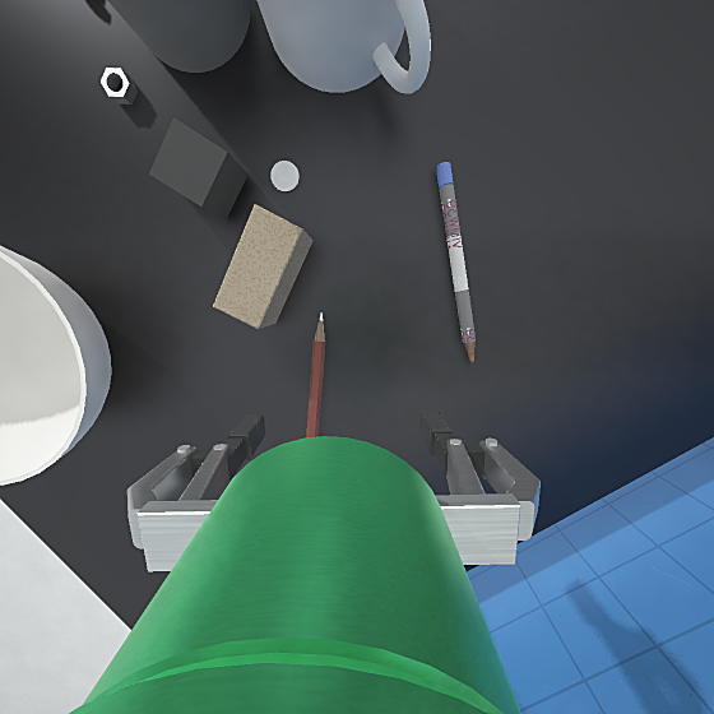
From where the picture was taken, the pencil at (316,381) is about 23.9 centimetres away.
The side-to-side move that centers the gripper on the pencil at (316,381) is 2.2 centimetres left.
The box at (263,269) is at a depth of 19.1 centimetres.
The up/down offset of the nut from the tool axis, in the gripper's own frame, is 20.4 centimetres up.
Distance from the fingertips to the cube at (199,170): 17.1 centimetres.
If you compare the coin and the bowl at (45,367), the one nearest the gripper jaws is the coin.
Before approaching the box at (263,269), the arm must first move 4.9 centimetres left and 8.4 centimetres up.
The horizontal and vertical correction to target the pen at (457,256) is 7.8 centimetres right and 9.4 centimetres up.
